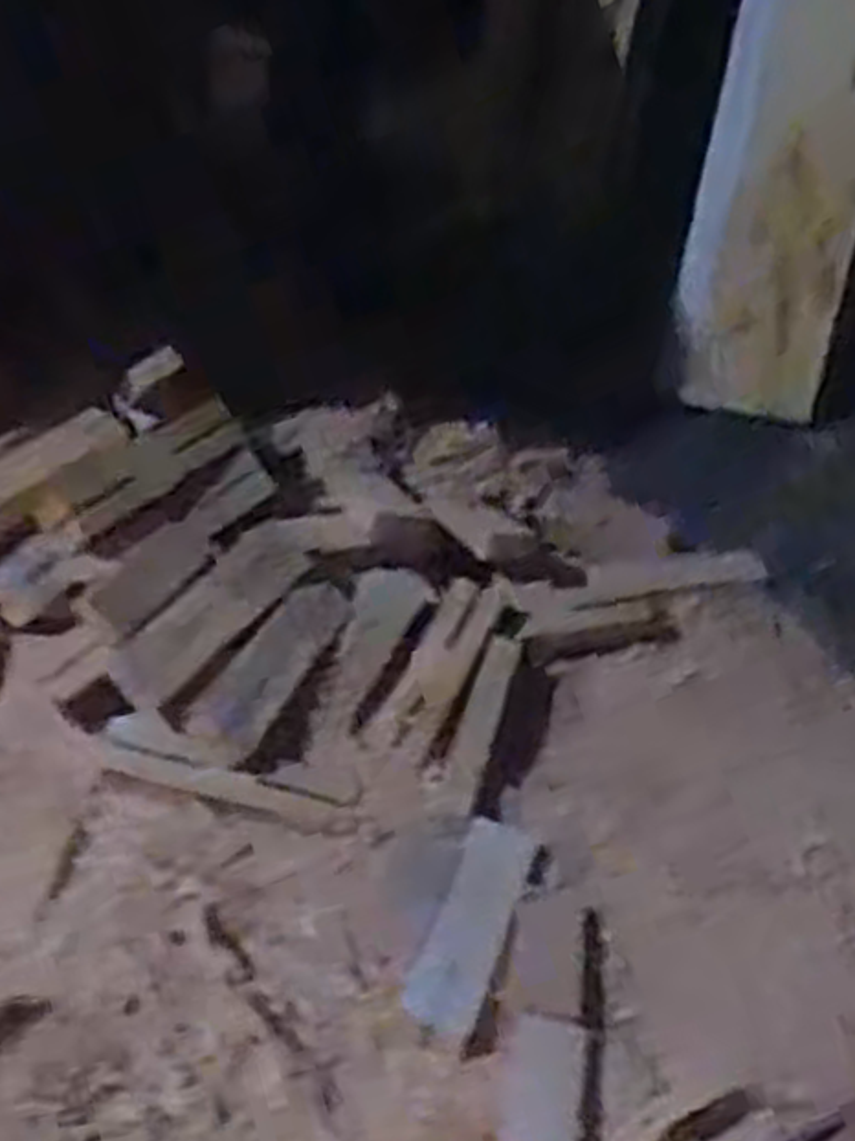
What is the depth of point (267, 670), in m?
1.12
